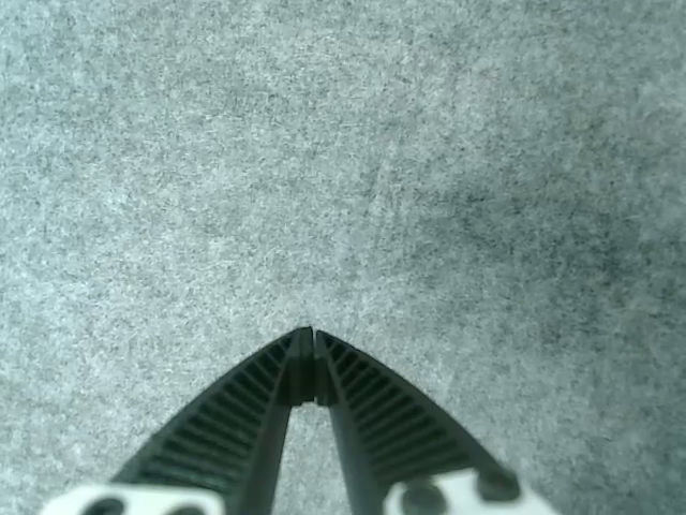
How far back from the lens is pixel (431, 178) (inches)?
7.9 in
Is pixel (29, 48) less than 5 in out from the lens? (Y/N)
N
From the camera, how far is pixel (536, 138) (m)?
0.195 m
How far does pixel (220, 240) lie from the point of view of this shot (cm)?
21.2 cm
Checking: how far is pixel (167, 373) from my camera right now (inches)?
8.6 in
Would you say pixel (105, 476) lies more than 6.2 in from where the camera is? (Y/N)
Y
